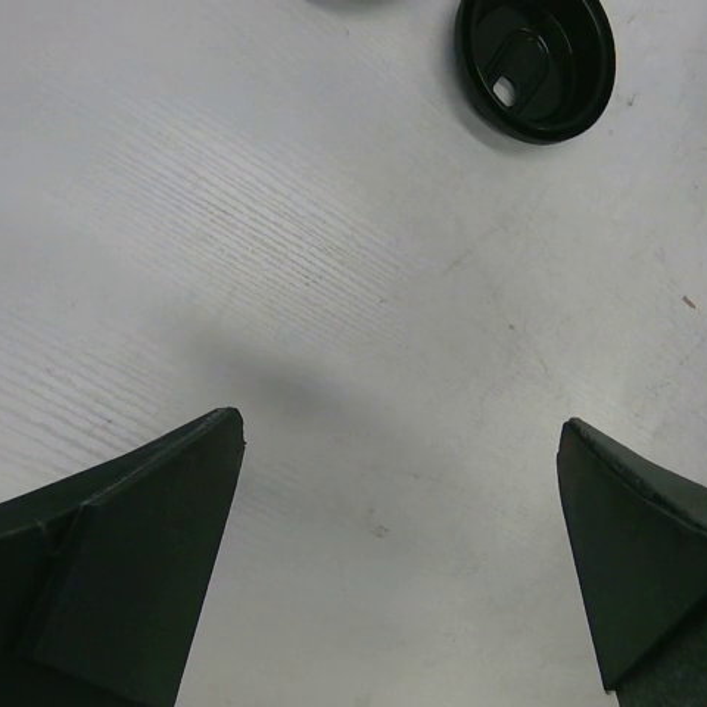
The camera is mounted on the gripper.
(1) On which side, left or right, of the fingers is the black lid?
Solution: Confirmed: right.
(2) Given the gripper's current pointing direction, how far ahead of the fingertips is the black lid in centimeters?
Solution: Close to 23.3 cm.
